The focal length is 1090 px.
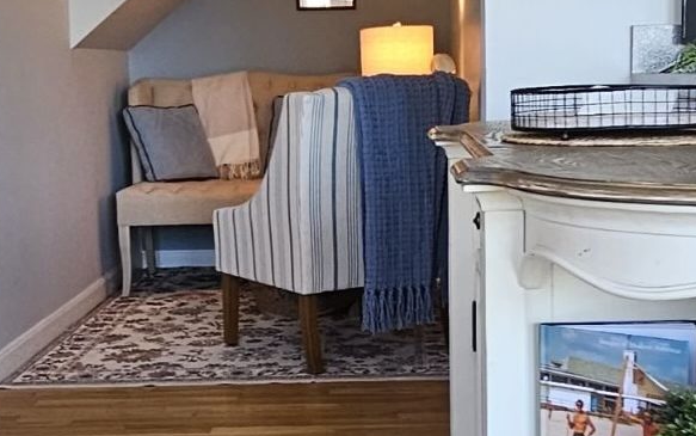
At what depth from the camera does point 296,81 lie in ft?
17.6

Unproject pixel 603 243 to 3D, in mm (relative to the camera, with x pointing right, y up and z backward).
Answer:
(248, -24, -1048)

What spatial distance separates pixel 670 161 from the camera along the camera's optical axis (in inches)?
45.6

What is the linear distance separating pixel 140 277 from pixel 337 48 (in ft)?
4.94

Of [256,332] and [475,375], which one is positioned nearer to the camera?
[475,375]

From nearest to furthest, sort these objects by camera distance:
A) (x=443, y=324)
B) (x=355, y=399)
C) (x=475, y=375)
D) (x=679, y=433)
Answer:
(x=679, y=433) → (x=475, y=375) → (x=355, y=399) → (x=443, y=324)

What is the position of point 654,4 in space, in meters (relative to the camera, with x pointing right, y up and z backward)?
(0.56, 0.39, -1.96)

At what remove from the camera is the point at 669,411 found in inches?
46.5

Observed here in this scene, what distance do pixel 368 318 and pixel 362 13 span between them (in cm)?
244

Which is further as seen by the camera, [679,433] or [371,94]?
[371,94]

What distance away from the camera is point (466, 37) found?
4139mm

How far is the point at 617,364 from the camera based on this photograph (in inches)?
50.8

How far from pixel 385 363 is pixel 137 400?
0.80 meters

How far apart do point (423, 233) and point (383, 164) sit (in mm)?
263

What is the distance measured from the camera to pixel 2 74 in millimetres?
3611

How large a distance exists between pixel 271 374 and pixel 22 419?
2.49 feet

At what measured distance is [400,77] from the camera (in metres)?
3.43

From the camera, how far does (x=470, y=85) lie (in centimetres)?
423

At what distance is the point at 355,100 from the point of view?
3349 millimetres

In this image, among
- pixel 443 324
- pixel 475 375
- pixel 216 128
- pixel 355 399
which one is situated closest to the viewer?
pixel 475 375

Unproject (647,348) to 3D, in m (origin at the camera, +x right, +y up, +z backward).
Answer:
(0.36, -0.16, -1.29)

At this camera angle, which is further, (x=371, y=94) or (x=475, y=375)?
(x=371, y=94)

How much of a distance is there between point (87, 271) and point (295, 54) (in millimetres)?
1692
